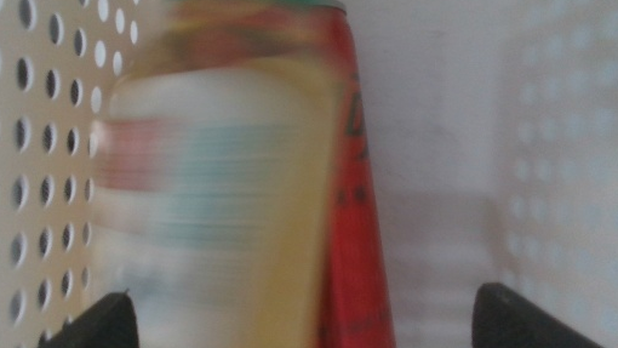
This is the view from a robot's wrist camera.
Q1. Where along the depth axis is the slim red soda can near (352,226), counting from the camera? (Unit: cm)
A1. Around 20.3 cm.

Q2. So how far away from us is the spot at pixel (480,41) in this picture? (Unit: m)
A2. I'd estimate 0.253 m.

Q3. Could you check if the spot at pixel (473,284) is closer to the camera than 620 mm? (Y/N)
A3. Y.

